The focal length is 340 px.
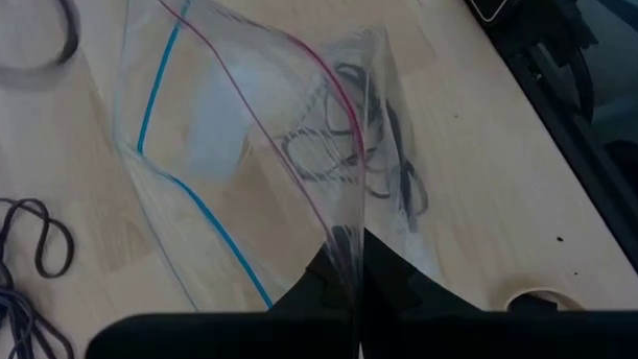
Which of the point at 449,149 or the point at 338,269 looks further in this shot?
the point at 449,149

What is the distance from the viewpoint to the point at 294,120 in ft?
0.682

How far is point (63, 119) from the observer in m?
0.245

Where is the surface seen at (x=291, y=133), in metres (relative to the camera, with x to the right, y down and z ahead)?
(-0.017, -0.028, 0.208)

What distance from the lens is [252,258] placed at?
0.693 feet

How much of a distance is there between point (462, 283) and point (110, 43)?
28.7 centimetres

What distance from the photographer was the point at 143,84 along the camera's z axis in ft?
0.778

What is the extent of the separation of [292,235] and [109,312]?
0.441 ft

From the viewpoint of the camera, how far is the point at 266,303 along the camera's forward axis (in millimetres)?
206

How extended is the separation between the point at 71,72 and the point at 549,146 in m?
0.325

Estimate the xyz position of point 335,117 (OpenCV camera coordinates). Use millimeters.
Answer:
(10, -37, 204)

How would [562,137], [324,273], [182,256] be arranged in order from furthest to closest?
[182,256] → [562,137] → [324,273]

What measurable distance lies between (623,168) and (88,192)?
1.095 ft

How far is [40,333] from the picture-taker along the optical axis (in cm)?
22.9

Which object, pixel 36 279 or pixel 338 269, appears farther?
pixel 36 279

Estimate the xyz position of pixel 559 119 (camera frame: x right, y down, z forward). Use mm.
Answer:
(139, -35, 191)

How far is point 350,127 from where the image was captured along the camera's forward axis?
0.202 metres

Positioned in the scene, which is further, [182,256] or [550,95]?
[182,256]

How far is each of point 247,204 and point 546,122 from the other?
18.5cm

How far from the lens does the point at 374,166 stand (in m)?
0.200

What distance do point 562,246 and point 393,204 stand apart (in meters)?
0.095

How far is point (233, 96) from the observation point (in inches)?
8.60

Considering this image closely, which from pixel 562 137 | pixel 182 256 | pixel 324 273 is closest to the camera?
pixel 324 273
